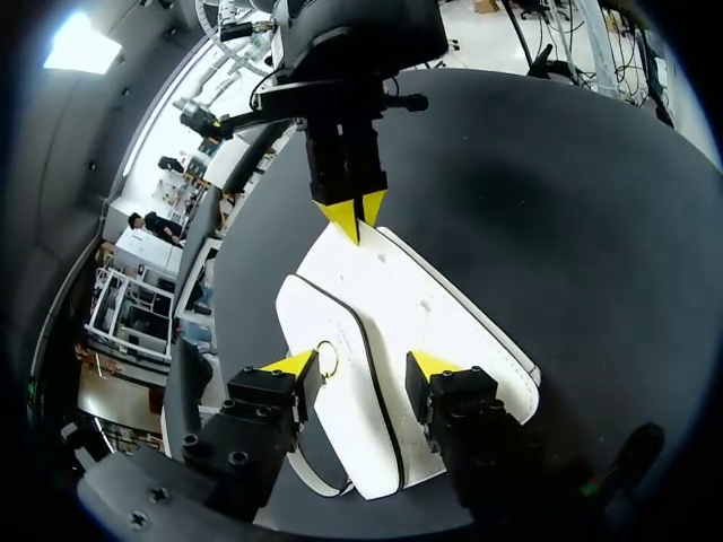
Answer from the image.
real distance pixel <199, 186> to pixel <303, 334> (cm) ... 587.4
pixel <303, 334> vs pixel <156, 272> nearer ... pixel <303, 334>
measured depth of pixel <223, 263> (cm) ... 60.9
pixel <199, 186> range from camera (cm) ... 435.0
